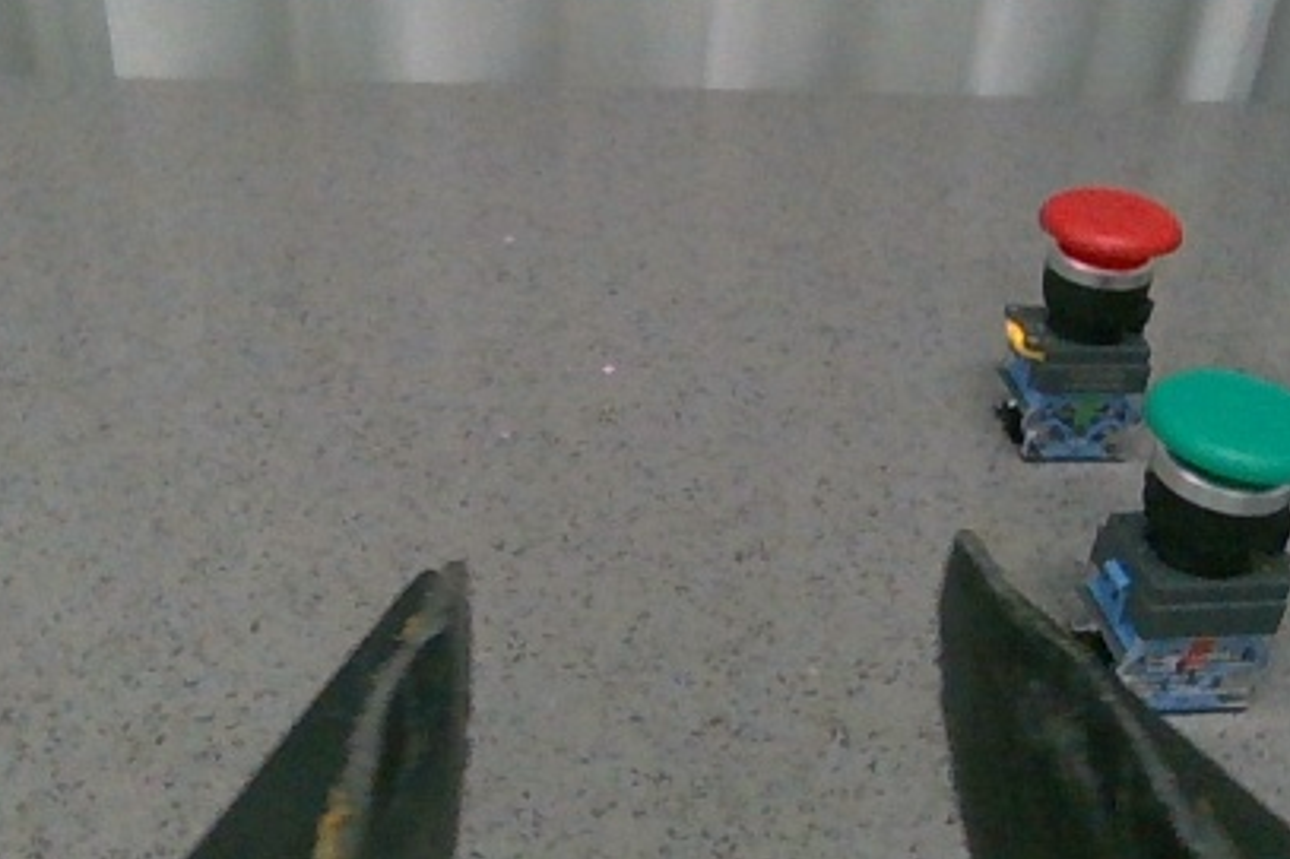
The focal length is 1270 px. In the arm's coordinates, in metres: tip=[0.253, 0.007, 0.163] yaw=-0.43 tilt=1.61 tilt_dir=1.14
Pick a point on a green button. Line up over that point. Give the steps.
Green button: at (1234, 426)
Where the gripper would land: below the picture
Offset right in the picture ≈ 0.133 m
Offset up in the picture ≈ 0.141 m
Picture right, in the arm's axes = (cos(yaw), sin(yaw)) = (cos(-0.43), sin(-0.43)) = (0.909, -0.417)
Picture up, in the arm's axes = (-sin(yaw), cos(yaw)) = (0.417, 0.909)
Move = offset right × picture right + offset up × picture up = 0.133 × (0.909, -0.417) + 0.141 × (0.417, 0.909) = (0.180, 0.073) m
Target = tip + move = (0.253, 0.007) + (0.180, 0.073) = (0.433, 0.080) m
Length of the move = √(0.180² + 0.073²) = 0.194 m
Lined up before the move (within 0.02 m)? 0.194 ≥ 0.02, so no
